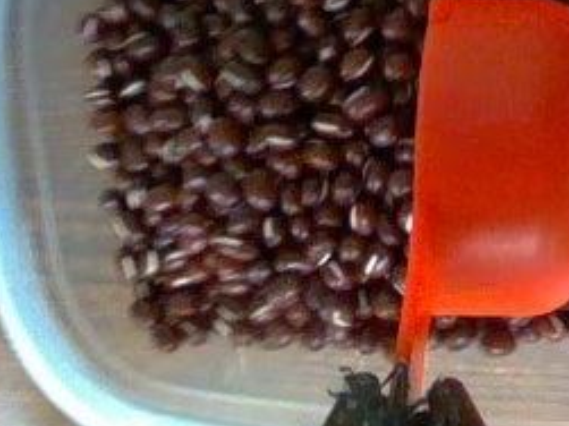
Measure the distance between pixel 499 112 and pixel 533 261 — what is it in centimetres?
2.3

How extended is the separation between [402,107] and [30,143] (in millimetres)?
78

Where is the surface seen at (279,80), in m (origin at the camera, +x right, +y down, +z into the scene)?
(-0.001, -0.026, 0.143)

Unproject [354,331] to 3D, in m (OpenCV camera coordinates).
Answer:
(0.014, 0.023, 0.146)

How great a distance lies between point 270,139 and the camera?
146 mm

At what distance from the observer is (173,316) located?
16.8cm

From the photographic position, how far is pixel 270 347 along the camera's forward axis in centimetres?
15.6

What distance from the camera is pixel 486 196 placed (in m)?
0.11

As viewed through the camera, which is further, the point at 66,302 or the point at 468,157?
the point at 66,302

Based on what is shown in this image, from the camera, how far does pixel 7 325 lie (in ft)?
0.54

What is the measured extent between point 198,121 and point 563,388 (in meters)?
0.10

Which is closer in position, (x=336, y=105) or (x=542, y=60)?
(x=542, y=60)

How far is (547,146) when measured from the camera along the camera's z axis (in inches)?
4.14

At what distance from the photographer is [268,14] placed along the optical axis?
0.14 meters

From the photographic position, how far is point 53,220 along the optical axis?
0.17 meters

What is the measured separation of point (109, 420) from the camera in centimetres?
15.5

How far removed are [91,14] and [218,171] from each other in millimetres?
45

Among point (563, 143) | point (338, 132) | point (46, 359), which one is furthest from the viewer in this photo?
point (46, 359)

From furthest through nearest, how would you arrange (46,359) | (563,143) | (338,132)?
(46,359)
(338,132)
(563,143)

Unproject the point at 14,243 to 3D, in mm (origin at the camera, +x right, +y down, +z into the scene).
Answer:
(-54, 6, 163)

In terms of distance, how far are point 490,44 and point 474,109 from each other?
1.1 centimetres

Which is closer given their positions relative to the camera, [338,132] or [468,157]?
[468,157]

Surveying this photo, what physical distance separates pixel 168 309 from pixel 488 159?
0.287 ft
